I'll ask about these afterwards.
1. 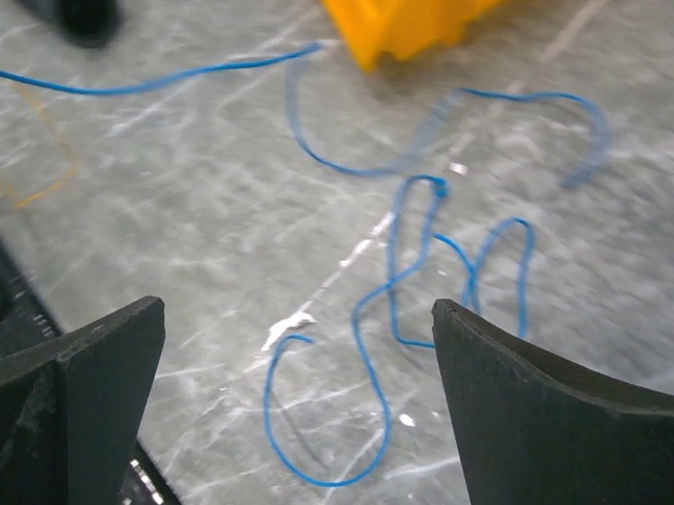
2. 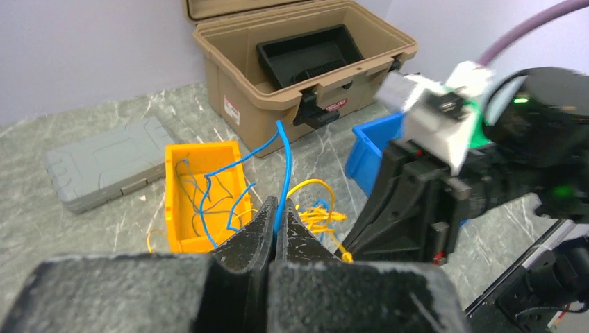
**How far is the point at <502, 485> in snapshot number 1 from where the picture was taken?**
94 mm

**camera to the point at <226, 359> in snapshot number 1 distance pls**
277 mm

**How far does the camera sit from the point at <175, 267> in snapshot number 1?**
296 mm

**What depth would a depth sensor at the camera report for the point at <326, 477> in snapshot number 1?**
252 mm

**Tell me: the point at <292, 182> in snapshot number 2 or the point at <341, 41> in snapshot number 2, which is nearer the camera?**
the point at <292, 182> in snapshot number 2

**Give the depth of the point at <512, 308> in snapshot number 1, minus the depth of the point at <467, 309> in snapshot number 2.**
-249 mm

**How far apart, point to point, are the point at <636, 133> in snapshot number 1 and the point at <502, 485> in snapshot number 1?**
225 mm

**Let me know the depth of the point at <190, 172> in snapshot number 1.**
305 mm

